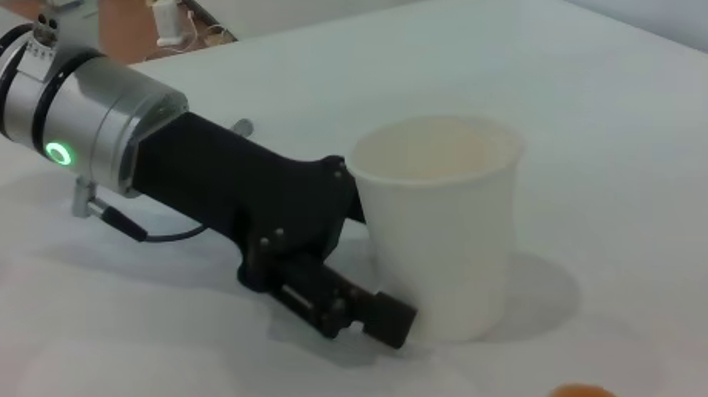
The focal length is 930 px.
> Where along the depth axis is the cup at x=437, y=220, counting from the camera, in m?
Estimated at 0.359 metres.
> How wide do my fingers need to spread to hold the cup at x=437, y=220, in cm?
Best guess: 6.0 centimetres.
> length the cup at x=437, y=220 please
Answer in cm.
Somewhere around 9.7 centimetres.
